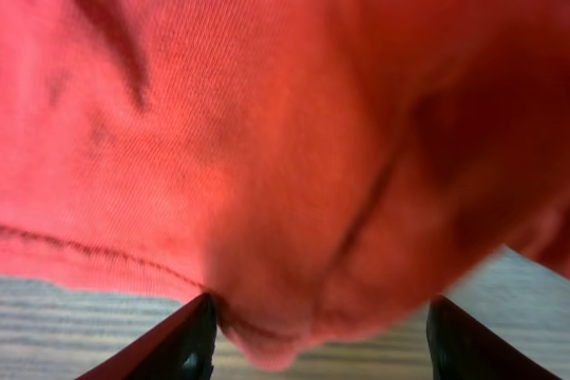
<question>How far left/right, up/down and in/out from the fingertips is the red cloth located at (285, 154) in cm?</question>
<answer>The red cloth located at (285, 154) is 0.9 cm to the left, 4.1 cm up and 1.3 cm forward.</answer>
